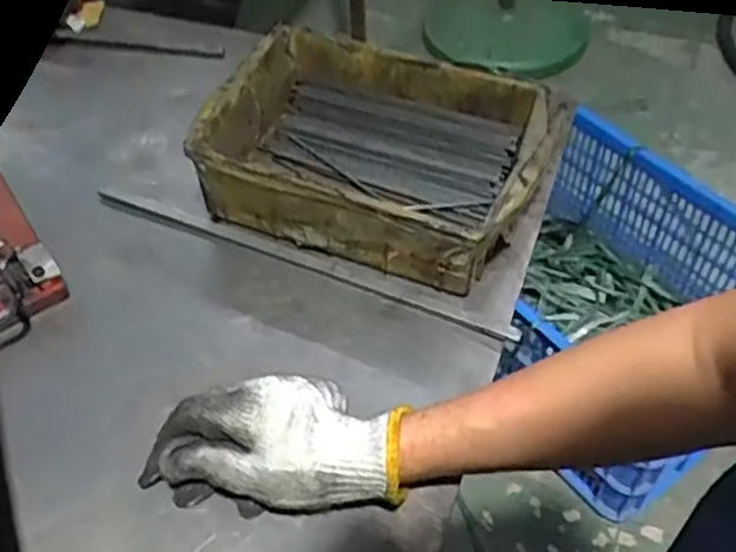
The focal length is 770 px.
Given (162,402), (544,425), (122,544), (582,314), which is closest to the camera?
(544,425)

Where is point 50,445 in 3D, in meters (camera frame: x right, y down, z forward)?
(-0.208, 0.111, 0.503)

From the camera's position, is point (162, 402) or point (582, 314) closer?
point (162, 402)

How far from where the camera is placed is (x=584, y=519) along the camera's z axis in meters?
1.128

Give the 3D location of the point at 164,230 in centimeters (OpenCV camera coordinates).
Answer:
(-16.2, -3.6, 61.3)

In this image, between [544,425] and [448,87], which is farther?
[448,87]

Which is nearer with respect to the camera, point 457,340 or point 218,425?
point 218,425

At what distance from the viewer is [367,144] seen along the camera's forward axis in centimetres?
63.9

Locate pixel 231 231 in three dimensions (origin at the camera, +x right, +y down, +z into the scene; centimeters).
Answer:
(-10.7, -3.5, 60.7)

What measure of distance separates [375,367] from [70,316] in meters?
0.228

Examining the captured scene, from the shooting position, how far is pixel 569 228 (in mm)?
1448

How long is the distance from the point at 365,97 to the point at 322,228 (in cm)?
15.1

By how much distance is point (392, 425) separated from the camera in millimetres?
447

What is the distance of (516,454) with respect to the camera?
43.2 centimetres

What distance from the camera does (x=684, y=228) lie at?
1200mm

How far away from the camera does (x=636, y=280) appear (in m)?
1.329

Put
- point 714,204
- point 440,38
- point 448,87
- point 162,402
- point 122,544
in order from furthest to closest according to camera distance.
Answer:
point 440,38 > point 714,204 > point 448,87 > point 162,402 > point 122,544

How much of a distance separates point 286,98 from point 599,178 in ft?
2.644

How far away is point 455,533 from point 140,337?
729 mm

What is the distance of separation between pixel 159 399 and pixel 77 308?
0.105 m

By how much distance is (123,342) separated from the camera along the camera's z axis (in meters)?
0.553

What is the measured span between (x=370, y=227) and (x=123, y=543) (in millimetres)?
259

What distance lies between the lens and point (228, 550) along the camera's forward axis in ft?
1.498
